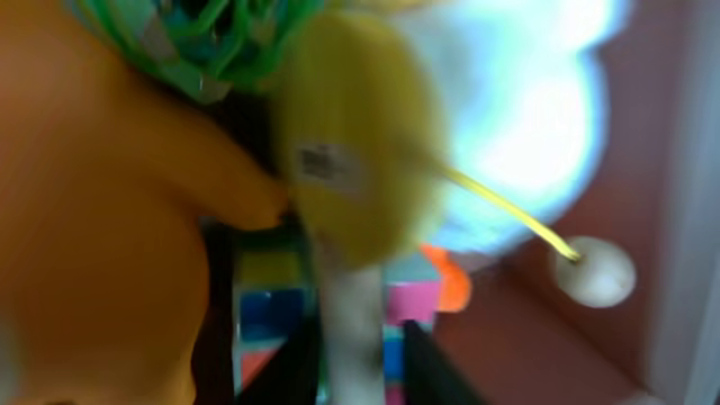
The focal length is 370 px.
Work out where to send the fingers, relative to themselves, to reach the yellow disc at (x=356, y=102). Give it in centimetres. Left by 0.0 cm, up by 5.8 cm, forward by 0.5 cm.
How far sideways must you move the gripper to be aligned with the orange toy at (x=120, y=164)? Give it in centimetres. Left by 5.1 cm.
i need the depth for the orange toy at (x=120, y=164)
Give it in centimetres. 7.8 cm.
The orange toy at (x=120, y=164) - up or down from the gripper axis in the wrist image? Up.
